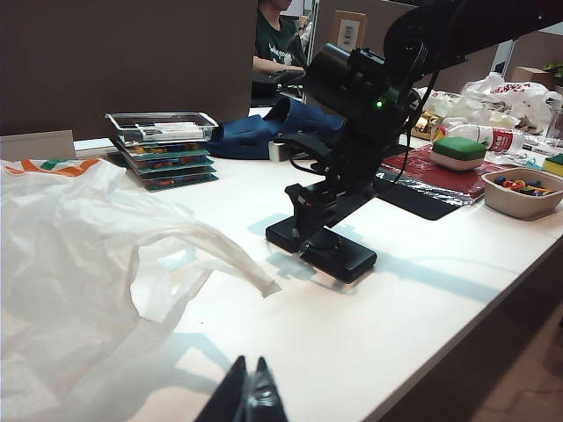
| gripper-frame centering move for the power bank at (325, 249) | 5cm to the right / 21cm down. |
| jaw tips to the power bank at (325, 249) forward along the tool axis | 35cm. |
